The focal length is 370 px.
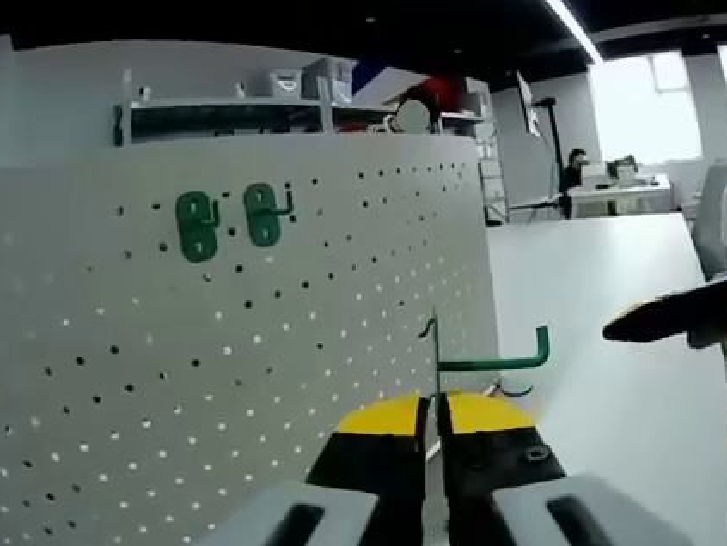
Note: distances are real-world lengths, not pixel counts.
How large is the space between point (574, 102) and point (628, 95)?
860mm

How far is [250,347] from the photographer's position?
250 mm

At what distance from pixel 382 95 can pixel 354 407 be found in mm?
3904

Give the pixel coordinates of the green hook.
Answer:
(476, 364)

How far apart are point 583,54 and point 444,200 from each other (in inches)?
221.41

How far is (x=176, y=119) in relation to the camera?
2.083 metres

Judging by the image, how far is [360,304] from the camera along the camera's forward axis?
323mm

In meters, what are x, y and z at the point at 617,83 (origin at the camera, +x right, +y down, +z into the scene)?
(3.606, -2.691, 3.751)

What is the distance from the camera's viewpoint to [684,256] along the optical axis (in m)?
0.755

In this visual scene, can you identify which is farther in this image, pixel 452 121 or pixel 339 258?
pixel 452 121

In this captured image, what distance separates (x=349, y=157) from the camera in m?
0.305

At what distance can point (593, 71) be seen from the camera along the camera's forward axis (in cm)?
394.1

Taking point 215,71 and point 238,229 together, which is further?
point 215,71

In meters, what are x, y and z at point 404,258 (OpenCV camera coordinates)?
(0.041, -0.015, 0.362)

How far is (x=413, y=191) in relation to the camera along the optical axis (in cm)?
36.6

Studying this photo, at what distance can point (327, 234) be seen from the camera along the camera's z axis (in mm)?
294

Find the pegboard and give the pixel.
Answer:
(129,339)

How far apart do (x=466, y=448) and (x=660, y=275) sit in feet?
3.162

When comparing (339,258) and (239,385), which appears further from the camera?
(339,258)
